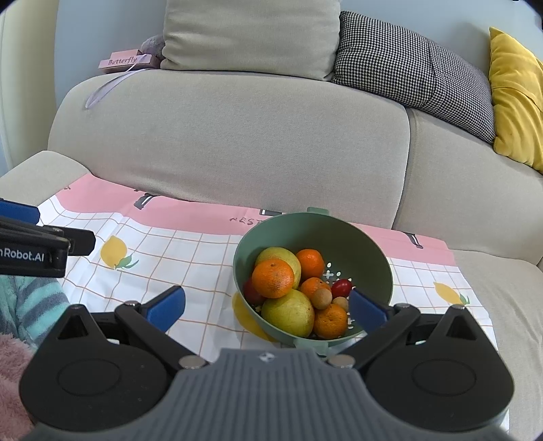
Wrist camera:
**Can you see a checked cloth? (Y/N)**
Y

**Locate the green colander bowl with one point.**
[367, 248]

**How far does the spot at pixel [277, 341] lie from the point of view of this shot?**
~275 millimetres

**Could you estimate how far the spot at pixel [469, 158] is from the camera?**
~469 millimetres

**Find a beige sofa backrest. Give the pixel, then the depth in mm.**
[238, 142], 483 millimetres

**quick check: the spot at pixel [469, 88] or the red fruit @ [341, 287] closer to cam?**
the red fruit @ [341, 287]

